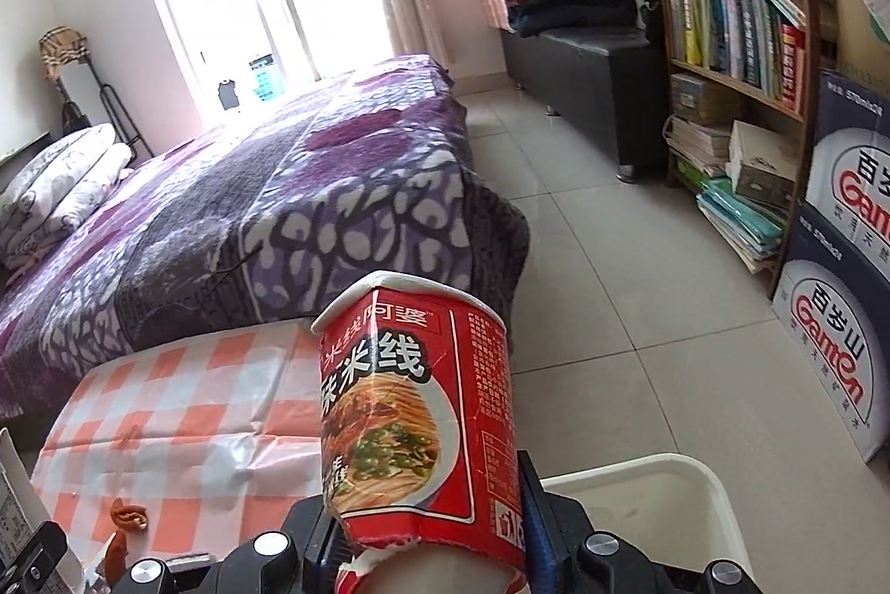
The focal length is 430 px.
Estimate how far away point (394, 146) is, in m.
0.533
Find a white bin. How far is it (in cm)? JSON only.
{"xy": [663, 518], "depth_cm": 29.6}
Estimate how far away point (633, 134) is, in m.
0.891
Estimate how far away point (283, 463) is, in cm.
33.1
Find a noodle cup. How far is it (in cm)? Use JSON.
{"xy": [421, 480], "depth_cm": 8.4}
